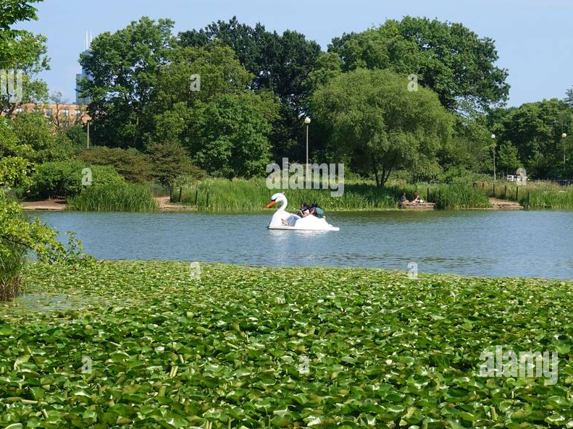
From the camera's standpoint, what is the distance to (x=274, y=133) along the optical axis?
261 ft

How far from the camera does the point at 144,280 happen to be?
16.1 m

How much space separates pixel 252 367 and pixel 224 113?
57119 mm

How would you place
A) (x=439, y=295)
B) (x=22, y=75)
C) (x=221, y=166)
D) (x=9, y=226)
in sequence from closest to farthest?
(x=9, y=226), (x=439, y=295), (x=22, y=75), (x=221, y=166)

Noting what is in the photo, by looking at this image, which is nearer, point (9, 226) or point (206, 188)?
point (9, 226)

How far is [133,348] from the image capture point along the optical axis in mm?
9105

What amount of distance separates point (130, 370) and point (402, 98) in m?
51.2

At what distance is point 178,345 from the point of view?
9338mm

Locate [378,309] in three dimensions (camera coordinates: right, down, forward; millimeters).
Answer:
(1286, 1336, 11925)

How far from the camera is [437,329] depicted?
10.4 metres

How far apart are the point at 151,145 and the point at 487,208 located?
22564 millimetres

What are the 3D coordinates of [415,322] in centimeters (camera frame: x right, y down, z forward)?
(165, 138, 1088)

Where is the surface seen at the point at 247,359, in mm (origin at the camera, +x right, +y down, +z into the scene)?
(-403, 1504, 8845)

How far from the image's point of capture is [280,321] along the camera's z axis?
1078cm

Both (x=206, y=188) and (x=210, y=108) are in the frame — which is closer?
(x=206, y=188)

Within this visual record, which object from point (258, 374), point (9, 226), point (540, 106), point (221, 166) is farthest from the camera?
point (540, 106)

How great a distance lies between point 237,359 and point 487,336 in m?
3.15

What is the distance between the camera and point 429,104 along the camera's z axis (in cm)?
5852

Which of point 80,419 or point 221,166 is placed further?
point 221,166

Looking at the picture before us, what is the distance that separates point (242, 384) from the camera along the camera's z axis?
7.79 metres

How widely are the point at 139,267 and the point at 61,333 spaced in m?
8.75

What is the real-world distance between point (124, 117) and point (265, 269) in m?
64.0

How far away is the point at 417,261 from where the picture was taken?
74.0 feet
